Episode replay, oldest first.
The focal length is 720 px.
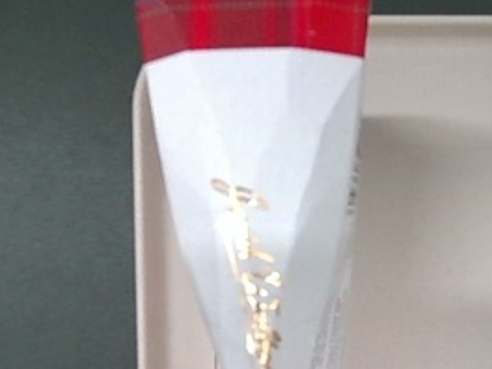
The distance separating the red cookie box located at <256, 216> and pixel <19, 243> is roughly 191 millimeters.
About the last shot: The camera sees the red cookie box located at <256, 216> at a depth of 125 millimeters.
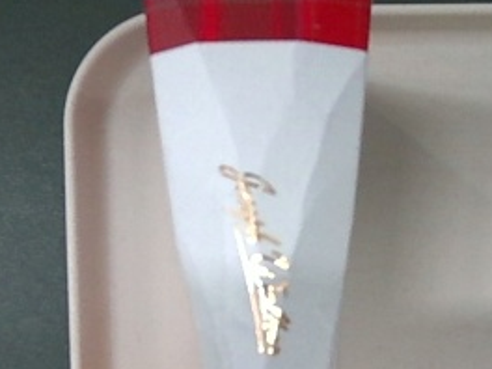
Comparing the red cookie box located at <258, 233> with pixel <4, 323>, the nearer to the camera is the red cookie box located at <258, 233>.
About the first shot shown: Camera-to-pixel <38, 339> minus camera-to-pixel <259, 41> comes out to 160 millimeters.
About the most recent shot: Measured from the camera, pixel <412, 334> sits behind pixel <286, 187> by 104 millimeters.
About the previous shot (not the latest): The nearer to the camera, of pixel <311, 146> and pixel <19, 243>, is pixel <311, 146>.
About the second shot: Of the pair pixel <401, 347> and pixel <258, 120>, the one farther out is pixel <401, 347>.
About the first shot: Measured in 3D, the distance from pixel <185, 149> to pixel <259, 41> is 23 millimeters.
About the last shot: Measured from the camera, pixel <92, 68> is 227 millimeters away.
